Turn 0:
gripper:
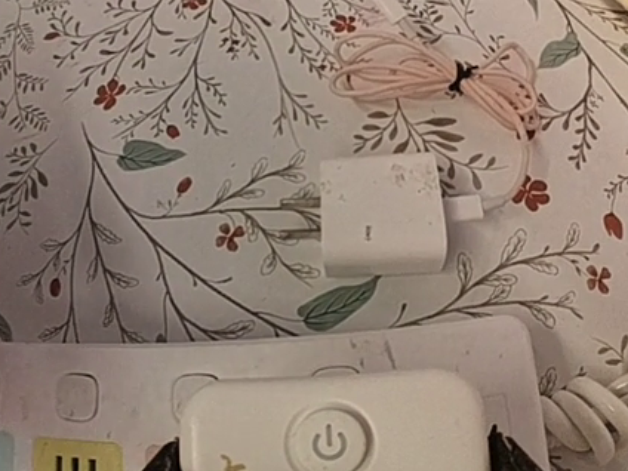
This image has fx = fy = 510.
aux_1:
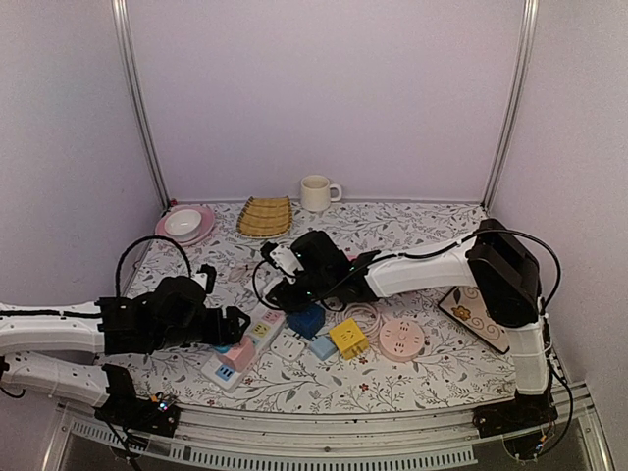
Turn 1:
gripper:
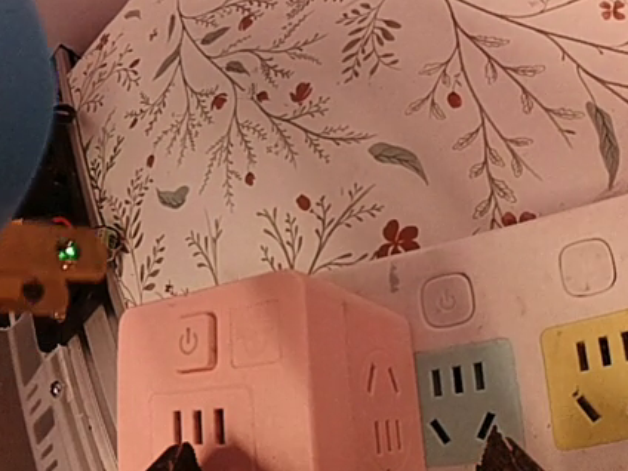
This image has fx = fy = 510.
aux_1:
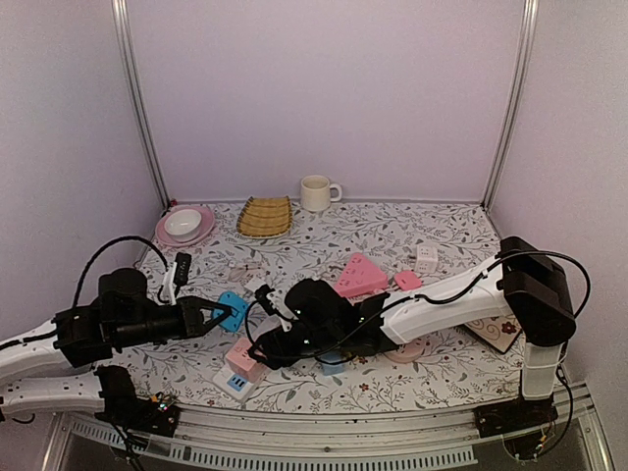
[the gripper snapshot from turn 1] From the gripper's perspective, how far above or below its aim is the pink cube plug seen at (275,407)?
Up: 0.014m
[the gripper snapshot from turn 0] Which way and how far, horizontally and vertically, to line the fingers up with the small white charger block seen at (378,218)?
Right: 0.013m, then up: 0.013m
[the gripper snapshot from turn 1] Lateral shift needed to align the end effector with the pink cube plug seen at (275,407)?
Left: 0.013m
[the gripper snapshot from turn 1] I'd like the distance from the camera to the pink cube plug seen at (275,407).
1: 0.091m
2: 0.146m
1
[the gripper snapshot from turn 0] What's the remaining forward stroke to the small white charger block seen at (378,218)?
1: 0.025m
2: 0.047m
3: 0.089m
3
